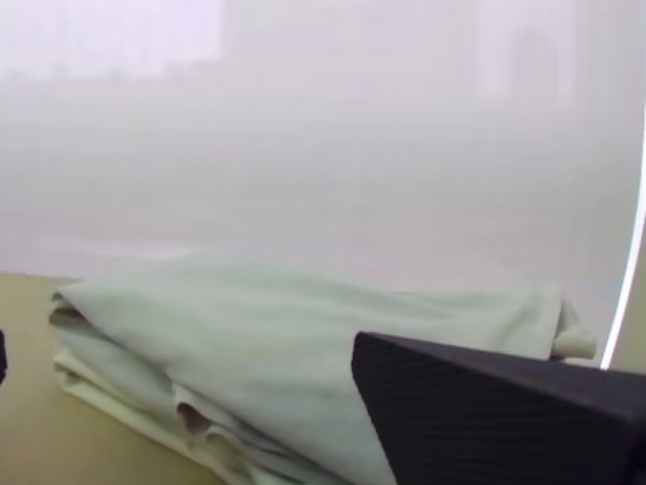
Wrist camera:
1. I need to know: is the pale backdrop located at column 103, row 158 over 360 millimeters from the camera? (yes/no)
yes
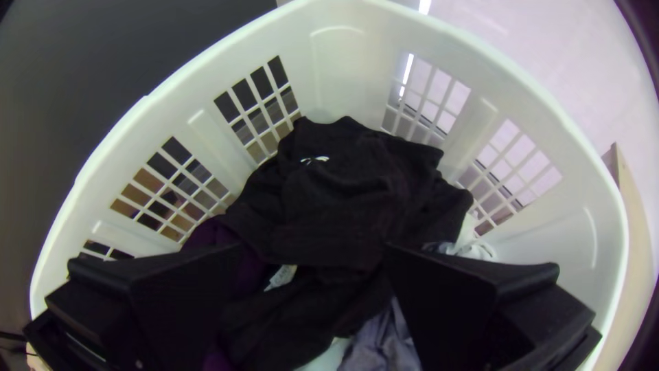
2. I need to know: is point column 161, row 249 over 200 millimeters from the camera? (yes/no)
yes
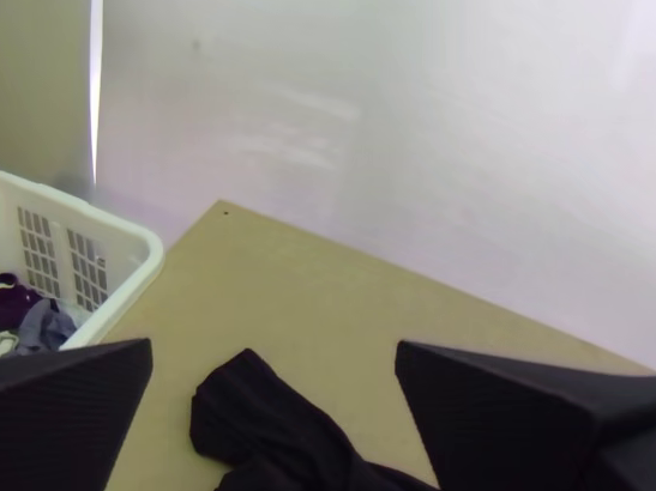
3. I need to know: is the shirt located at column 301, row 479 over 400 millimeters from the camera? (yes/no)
no
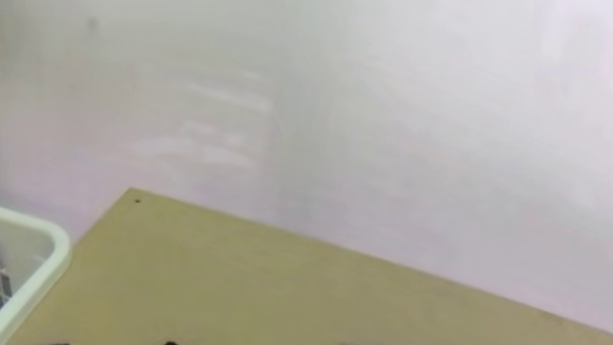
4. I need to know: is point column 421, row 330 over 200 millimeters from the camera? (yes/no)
yes
